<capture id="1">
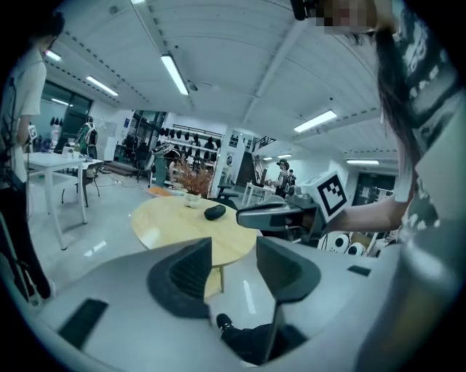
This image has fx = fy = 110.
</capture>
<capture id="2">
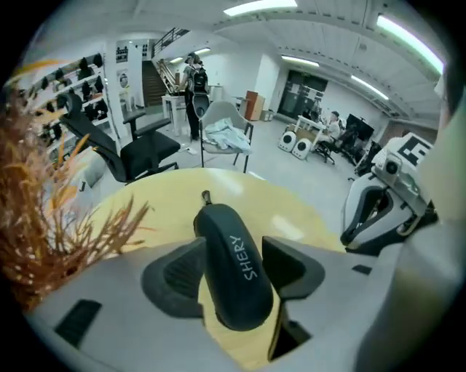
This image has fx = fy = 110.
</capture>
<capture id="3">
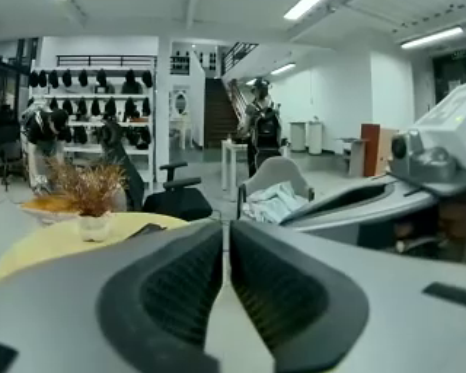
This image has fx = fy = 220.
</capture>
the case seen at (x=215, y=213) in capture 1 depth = 0.53 m
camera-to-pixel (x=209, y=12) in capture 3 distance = 2.71 m
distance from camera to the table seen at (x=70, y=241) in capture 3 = 0.59 m
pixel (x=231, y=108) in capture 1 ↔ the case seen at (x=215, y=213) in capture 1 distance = 3.52 m
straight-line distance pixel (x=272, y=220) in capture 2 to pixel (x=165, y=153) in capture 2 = 0.89 m
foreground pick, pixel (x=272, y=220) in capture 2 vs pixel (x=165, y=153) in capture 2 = pixel (x=272, y=220) in capture 2
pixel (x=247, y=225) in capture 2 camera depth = 0.19 m
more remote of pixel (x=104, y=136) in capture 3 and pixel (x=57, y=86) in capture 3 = pixel (x=57, y=86) in capture 3
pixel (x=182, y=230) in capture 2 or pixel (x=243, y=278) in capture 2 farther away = pixel (x=182, y=230) in capture 2
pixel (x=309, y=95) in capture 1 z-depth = 1.55 m
